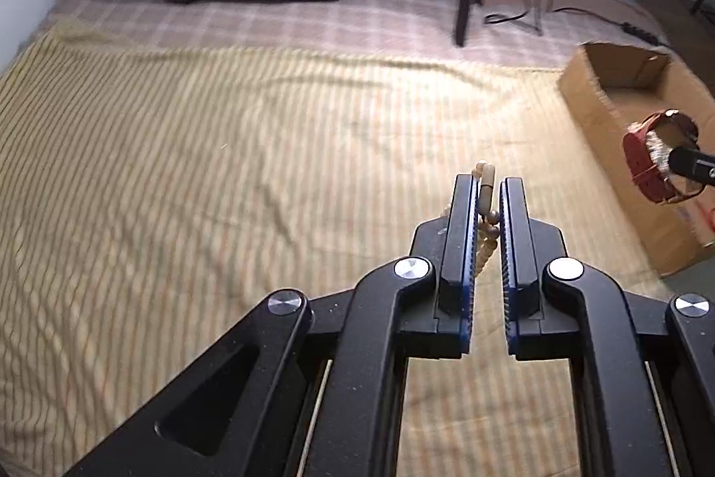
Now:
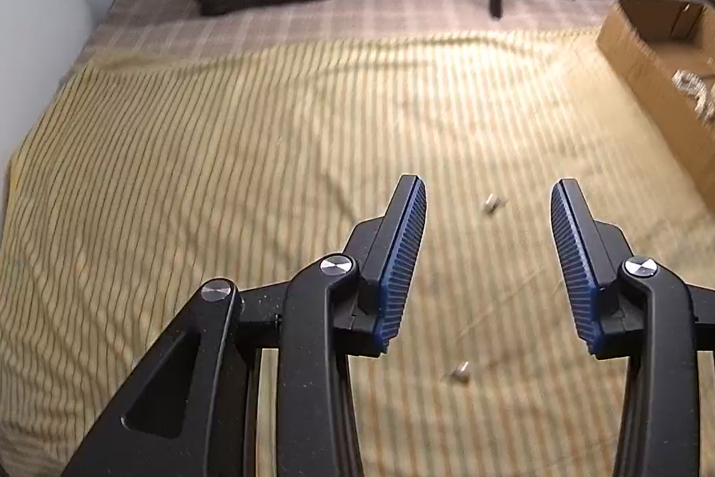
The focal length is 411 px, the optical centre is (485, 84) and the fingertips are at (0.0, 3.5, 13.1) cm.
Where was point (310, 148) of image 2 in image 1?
[254, 157]
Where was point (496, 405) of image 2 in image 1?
[417, 442]
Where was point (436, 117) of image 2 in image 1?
[384, 141]
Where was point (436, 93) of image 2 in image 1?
[387, 117]
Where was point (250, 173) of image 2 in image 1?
[192, 173]
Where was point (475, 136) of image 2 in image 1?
[420, 166]
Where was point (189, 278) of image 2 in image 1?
[121, 274]
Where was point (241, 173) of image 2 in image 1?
[183, 172]
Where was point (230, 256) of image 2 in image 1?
[163, 258]
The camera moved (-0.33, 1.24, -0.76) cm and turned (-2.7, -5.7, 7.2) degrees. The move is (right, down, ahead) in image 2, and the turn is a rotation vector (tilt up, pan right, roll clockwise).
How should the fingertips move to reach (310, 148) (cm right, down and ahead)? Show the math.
Match in image 1: (254, 157)
Lens distortion: too large to triangulate
Depth: about 30.3 cm
Right of the camera: about -13.9 cm
Down from the camera: about 5.1 cm
Offset = (right, down, depth) - fingertips = (-13.9, 5.1, 30.3) - (0.0, 3.5, 13.1) = (-13.9, 1.6, 17.2) cm
Between the fingers? no
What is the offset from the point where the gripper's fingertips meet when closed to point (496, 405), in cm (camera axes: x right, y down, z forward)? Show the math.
Match in image 1: (417, 442)
Lens distortion: too large to triangulate
Depth: about 18.8 cm
Right of the camera: about 0.7 cm
Down from the camera: about 19.0 cm
Offset = (right, down, depth) - fingertips = (0.7, 19.0, 18.8) - (0.0, 3.5, 13.1) = (0.7, 15.5, 5.7) cm
Between the fingers? no
